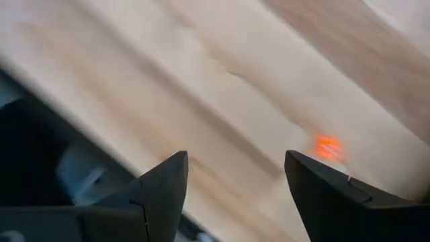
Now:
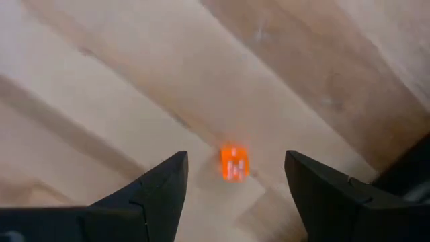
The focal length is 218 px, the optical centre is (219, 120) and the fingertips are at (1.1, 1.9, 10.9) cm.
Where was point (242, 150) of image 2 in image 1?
[334, 140]
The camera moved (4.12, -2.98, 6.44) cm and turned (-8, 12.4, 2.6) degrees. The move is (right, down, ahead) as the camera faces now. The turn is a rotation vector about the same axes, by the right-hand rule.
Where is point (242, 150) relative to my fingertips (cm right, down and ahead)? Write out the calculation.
Same point in image 1: (334, 140)
Lens distortion: small
Without the rotation = (334, 140) rotated by (8, -12.4, -2.6) degrees = (279, 105)
Parallax in y = 105 − 150 = -45 px
Pixels from centre = 105 − 120 = -15 px
Depth = (focal length × move down − pixels from centre × move ahead) / parallax = (218 × (-2.98) − (-15) × 6.44) / (-45) = (-649.64 − (-96.6)) / (-45) = -553.04 / (-45) = 12.3 cm
Right of the camera = (x − centre x) × depth / focal length = (242 − 219) × 12.3 / 218 = 1.3 cm
Down from the camera = (y − centre y) × depth / focal length = (150 − 120) × 12.3 / 218 = 1.7 cm
From the fingertips = (right, down, depth) − fingertips = (1.3, 1.7, 12.3) − (1.1, 1.9, 10.9) = (0.2, -0.2, 1.4) cm
Between the fingers? maybe
